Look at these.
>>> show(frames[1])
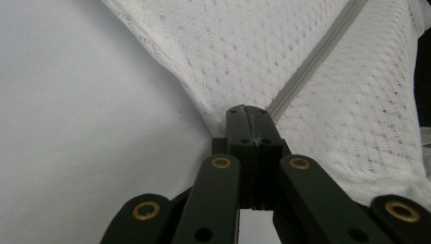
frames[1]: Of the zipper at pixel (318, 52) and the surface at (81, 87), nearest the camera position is the surface at (81, 87).
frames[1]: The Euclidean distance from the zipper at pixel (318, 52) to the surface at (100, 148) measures 14.6 cm.
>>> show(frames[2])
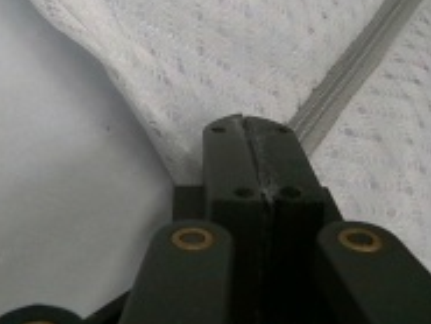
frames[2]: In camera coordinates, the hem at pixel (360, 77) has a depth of 14.4 cm.
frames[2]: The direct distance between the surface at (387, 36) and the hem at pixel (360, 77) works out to 2.0 cm.
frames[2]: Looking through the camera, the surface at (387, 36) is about 15.3 cm away.
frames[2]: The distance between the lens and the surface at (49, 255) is 9.4 cm.
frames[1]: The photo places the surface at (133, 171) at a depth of 9.1 cm.
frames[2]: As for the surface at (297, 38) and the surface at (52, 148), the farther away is the surface at (297, 38).
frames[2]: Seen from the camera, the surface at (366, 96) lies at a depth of 14.4 cm.
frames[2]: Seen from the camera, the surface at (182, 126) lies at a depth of 10.5 cm.
